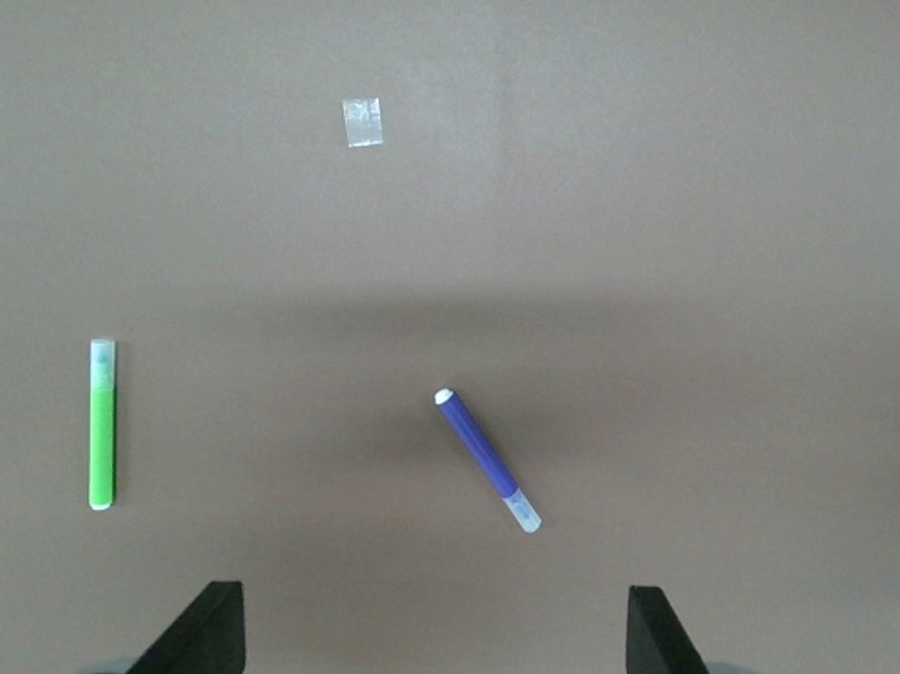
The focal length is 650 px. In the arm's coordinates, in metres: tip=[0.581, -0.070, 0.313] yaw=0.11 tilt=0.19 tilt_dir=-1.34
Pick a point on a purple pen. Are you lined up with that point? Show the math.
Purple pen: pixel (446, 398)
Where the gripper would land: (454, 320)
Offset right in the image ~ -0.007 m
Offset up in the image ~ -0.055 m
Image right, in the arm's axes = (cos(yaw), sin(yaw)) = (cos(0.11), sin(0.11)) = (0.994, 0.110)
Image up, in the arm's axes = (-sin(yaw), cos(yaw)) = (-0.110, 0.994)
Move = offset right * image right + offset up * image up = -0.007 * (0.994, 0.110) + (-0.055) * (-0.110, 0.994) = (-0.001, -0.055) m
Target = tip + move = (0.581, -0.070) + (-0.001, -0.055) = (0.580, -0.125) m
Length of the move = sqrt((-0.001)**2 + (-0.055)**2) = 0.055 m
Lined up (within 0.02 m)? 0.055 >= 0.02, so no
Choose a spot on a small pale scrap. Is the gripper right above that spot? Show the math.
Small pale scrap: pixel (361, 111)
Where the gripper would land: (454, 320)
Offset right in the image ~ -0.059 m
Offset up in the image ~ 0.146 m
Image right, in the arm's axes = (cos(yaw), sin(yaw)) = (cos(0.11), sin(0.11)) = (0.994, 0.110)
Image up, in the arm's axes = (-sin(yaw), cos(yaw)) = (-0.110, 0.994)
Move = offset right * image right + offset up * image up = -0.059 * (0.994, 0.110) + 0.146 * (-0.110, 0.994) = (-0.075, 0.139) m
Target = tip + move = (0.581, -0.070) + (-0.075, 0.139) = (0.506, 0.069) m
Length of the move = sqrt((-0.075)**2 + 0.139**2) = 0.158 m
Lined up (within 0.02 m)? 0.158 >= 0.02, so no
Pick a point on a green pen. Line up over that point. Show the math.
Green pen: pixel (103, 347)
Where the gripper would land: (454, 320)
Offset right in the image ~ -0.257 m
Offset up in the image ~ -0.013 m
Image right, in the arm's axes = (cos(yaw), sin(yaw)) = (cos(0.11), sin(0.11)) = (0.994, 0.110)
Image up, in the arm's axes = (-sin(yaw), cos(yaw)) = (-0.110, 0.994)
Move = offset right * image right + offset up * image up = -0.257 * (0.994, 0.110) + (-0.013) * (-0.110, 0.994) = (-0.254, -0.041) m
Target = tip + move = (0.581, -0.070) + (-0.254, -0.041) = (0.327, -0.111) m
Length of the move = sqrt((-0.254)**2 + (-0.041)**2) = 0.257 m
Lined up before the move (within 0.02 m)? 0.257 >= 0.02, so no
